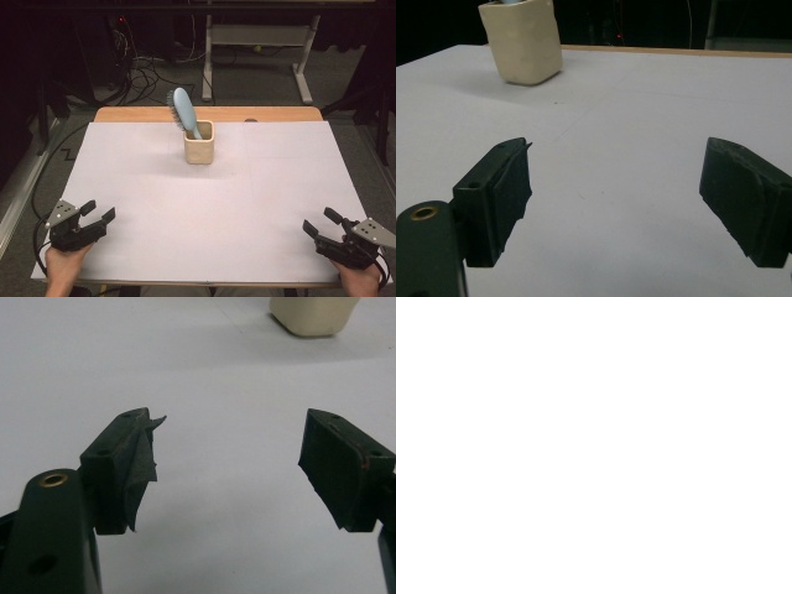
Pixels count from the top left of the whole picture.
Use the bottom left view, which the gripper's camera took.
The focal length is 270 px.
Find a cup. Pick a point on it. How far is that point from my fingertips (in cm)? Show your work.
Where the fingertips would meet: at (226, 434), depth ≈ 10.8 cm
Cup: at (313, 314), depth ≈ 29.8 cm
Forward = object depth − fingertip depth = 29.8 − 10.8 = 19.0 cm
Right of the fingertips ≈ 10.6 cm
Down from the fingertips ≈ -14.2 cm
Straight-line distance = √(forward² + right² + down²) = √(19.0² + 10.6² + (-14.2)²) = 26.0 cm
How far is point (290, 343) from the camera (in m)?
0.312
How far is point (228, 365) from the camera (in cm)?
25.9
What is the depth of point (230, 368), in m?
0.257
